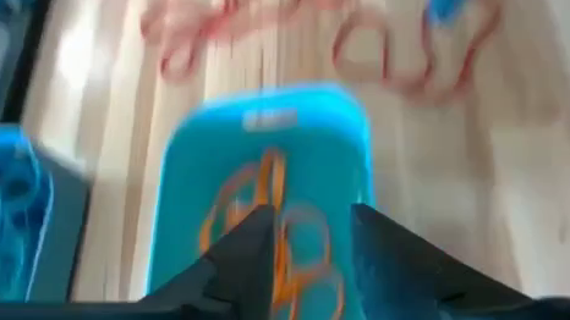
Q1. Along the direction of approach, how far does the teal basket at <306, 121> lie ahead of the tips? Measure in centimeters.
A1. about 10.4 centimeters

